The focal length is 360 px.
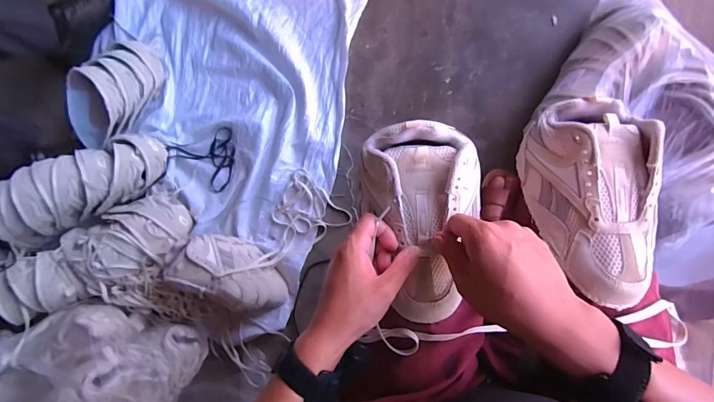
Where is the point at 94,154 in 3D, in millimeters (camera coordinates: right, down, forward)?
(-578, -101, 805)

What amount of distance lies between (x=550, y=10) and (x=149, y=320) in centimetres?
115.3

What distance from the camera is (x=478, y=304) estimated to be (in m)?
0.305

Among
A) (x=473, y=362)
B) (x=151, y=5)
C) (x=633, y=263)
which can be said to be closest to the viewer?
(x=633, y=263)

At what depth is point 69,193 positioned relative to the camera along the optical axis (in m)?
0.765

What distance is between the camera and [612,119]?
1.180ft

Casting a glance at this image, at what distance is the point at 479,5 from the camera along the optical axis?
0.844 metres

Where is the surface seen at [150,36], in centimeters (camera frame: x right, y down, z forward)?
(-51.3, -41.0, 90.8)

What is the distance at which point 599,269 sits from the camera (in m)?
0.347

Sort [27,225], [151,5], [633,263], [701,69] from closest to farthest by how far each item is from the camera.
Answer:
[633,263]
[701,69]
[27,225]
[151,5]

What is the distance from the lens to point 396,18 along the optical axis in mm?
865

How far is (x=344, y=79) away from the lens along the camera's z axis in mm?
857

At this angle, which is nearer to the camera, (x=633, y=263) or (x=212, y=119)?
(x=633, y=263)

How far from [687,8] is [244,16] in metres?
1.017

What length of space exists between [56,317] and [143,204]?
11.54 inches

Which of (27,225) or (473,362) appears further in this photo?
(27,225)

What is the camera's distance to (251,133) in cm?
88.3

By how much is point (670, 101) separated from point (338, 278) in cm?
67.1

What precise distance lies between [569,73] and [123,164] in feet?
3.148

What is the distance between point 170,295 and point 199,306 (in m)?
0.084

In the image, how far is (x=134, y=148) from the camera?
32.85 inches

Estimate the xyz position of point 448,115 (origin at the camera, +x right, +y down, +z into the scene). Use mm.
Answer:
(213, -200, 838)

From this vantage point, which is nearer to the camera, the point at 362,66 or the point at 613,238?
the point at 613,238
